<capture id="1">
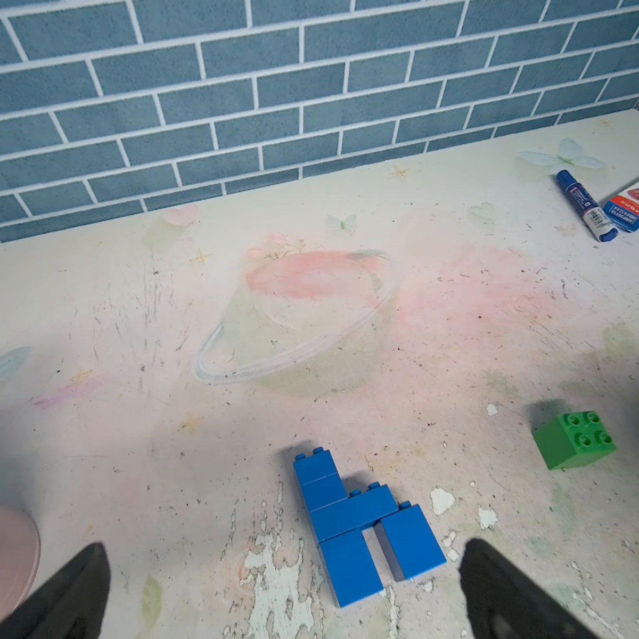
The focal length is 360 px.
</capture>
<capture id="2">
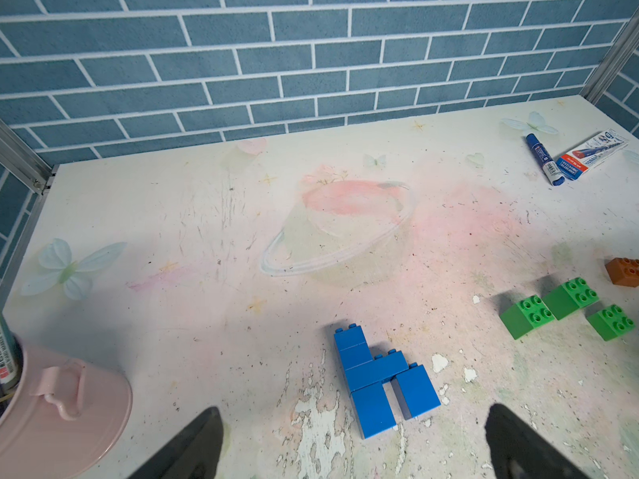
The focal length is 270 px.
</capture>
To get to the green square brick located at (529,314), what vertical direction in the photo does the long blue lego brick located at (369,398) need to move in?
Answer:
Up.
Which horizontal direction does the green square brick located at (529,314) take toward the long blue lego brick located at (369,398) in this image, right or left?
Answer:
Left.
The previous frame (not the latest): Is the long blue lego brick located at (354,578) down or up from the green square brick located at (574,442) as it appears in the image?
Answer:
Down.
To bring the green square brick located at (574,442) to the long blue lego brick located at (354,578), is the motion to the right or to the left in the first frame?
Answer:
Left.
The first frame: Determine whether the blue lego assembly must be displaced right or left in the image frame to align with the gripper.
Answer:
Left.
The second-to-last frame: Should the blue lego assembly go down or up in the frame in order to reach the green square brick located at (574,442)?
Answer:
Up.
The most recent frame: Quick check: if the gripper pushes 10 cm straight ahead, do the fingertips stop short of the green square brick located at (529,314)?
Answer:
Yes.
